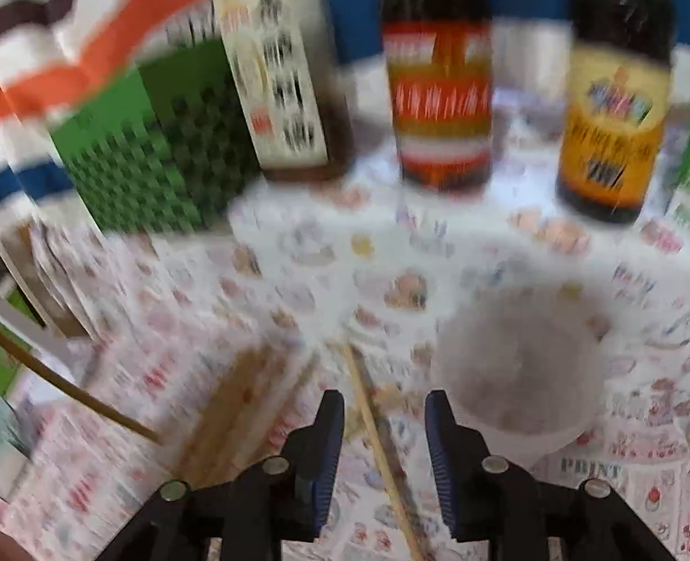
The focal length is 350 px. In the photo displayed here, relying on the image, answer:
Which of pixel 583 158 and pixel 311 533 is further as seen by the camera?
pixel 583 158

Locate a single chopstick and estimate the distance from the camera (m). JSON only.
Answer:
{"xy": [393, 489], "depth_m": 0.205}

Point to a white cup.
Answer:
[517, 376]

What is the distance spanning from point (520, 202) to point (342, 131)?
125 mm

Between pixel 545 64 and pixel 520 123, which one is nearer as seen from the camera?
pixel 545 64

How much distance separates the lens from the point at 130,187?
0.724 ft

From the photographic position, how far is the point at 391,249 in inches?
8.17

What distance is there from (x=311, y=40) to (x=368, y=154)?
4.05 inches

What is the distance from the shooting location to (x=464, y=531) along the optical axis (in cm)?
5.7

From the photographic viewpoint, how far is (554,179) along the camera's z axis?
19.2cm

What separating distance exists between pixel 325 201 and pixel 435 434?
0.163m

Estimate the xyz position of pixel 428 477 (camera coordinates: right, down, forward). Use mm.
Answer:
(56, 137, 207)

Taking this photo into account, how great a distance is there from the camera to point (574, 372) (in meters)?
0.151

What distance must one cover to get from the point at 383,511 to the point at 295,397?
0.398 ft

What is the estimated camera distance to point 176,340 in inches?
14.27

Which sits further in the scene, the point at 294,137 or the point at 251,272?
the point at 251,272

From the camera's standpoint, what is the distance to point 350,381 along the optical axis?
282 mm

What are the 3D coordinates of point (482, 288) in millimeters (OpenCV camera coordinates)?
(84, 4, 201)

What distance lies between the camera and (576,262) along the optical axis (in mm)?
158
